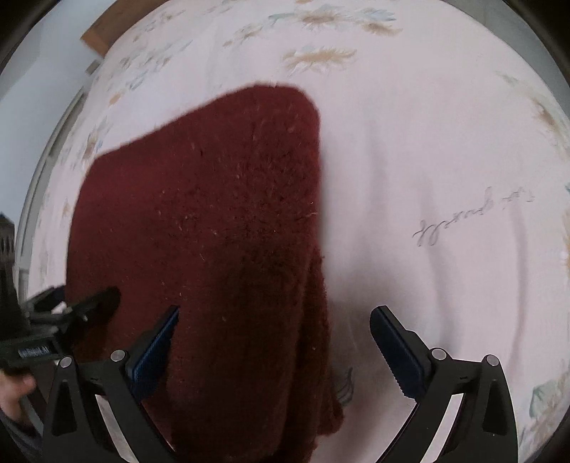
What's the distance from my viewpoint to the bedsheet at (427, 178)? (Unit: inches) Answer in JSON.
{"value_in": 4.8}

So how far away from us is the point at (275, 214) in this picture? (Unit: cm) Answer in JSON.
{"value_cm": 11.3}

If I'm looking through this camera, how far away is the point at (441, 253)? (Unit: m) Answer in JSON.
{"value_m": 0.111}

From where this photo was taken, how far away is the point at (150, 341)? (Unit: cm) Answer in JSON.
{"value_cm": 7.8}

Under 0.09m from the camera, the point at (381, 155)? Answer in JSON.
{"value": false}

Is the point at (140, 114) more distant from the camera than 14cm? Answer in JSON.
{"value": true}

